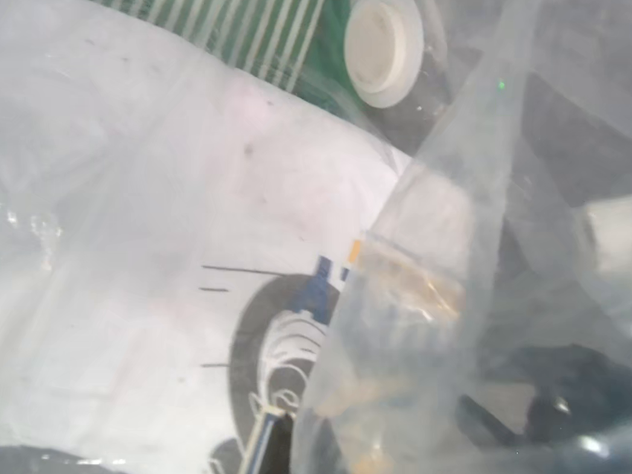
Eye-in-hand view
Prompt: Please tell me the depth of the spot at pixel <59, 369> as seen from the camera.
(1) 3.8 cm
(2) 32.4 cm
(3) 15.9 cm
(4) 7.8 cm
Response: 3

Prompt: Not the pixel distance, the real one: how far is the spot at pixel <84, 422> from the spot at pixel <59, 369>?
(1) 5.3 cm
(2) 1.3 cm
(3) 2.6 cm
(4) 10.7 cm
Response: 3

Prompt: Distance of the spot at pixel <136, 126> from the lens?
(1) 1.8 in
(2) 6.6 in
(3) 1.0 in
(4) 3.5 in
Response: 2

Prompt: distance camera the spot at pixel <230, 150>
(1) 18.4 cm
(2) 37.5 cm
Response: 1

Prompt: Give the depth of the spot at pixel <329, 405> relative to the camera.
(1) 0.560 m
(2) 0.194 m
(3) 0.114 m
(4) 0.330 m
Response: 2

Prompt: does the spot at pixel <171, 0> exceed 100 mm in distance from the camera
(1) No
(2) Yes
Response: 2

